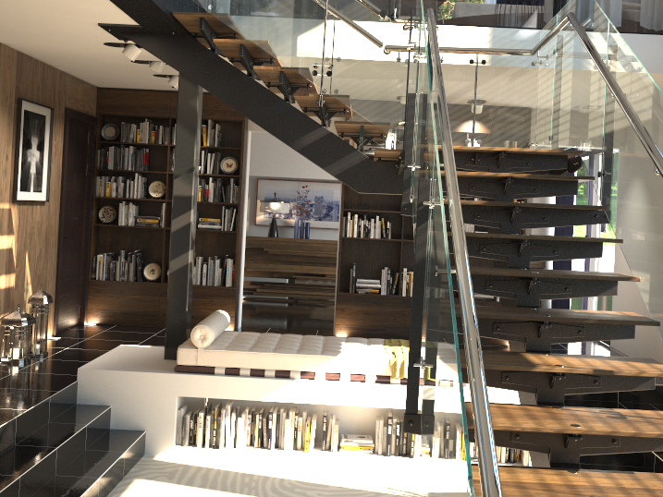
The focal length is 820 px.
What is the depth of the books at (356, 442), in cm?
657.1
